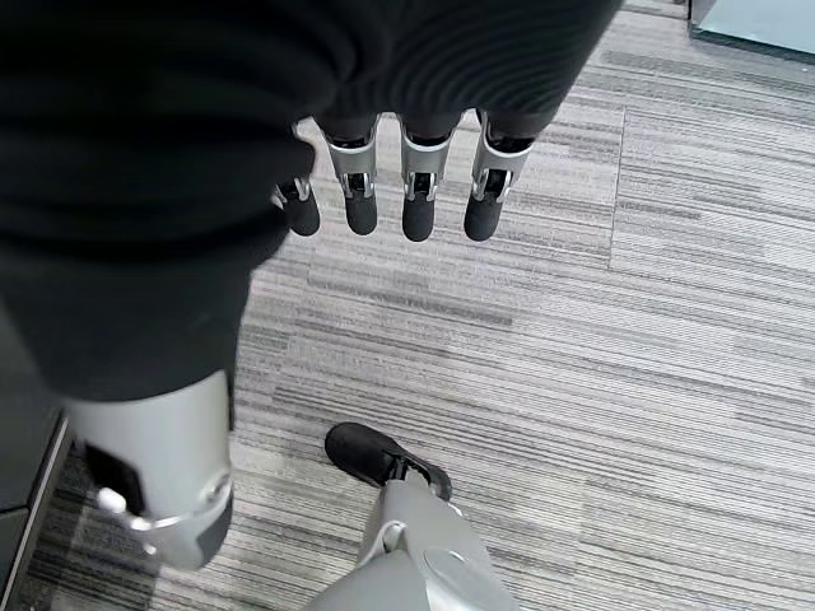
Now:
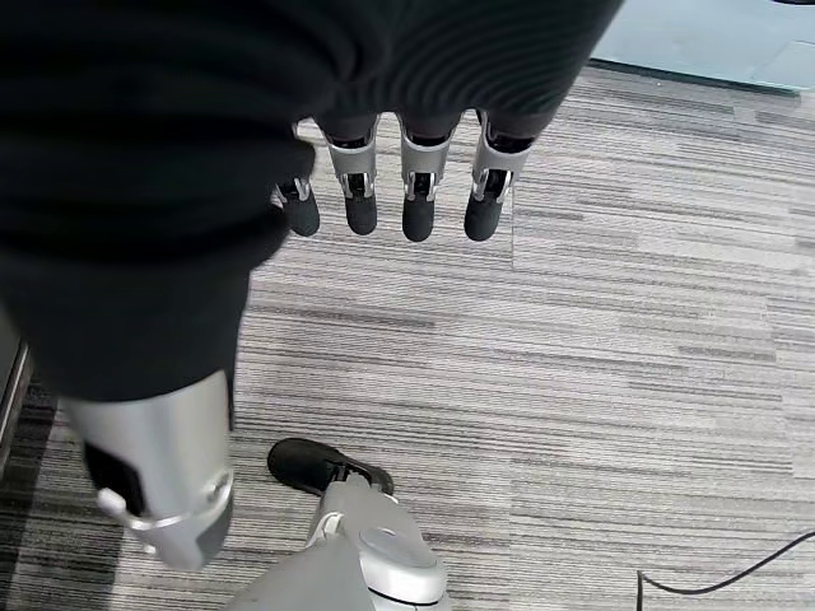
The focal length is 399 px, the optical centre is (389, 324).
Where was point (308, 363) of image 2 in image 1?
[374, 347]
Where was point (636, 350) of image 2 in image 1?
[749, 377]
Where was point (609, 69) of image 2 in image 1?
[745, 49]
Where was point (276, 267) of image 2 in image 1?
[350, 245]
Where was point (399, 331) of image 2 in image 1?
[472, 325]
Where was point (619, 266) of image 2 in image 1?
[738, 277]
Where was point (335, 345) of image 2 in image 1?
[403, 332]
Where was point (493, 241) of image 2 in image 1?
[588, 235]
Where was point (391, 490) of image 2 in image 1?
[449, 494]
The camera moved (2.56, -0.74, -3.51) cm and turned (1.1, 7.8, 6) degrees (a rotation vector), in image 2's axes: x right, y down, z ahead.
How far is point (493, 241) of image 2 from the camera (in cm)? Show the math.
In image 1: (588, 235)
Lens distortion: small
With the camera's turn undone = (588, 235) rotated by (-1.1, -7.8, -6) degrees = (514, 231)
Parallax in x = 514 - 493 = 21 px
Pixels from centre = 514 - 389 = 125 px
Depth = (focal length * move right - pixels from centre * move ahead) / parallax = (399 * 2.56 - 125 * (-3.51)) / 21 = (1021.44 - (-438.75)) / 21 = 1460.19 / 21 = 69.5 cm
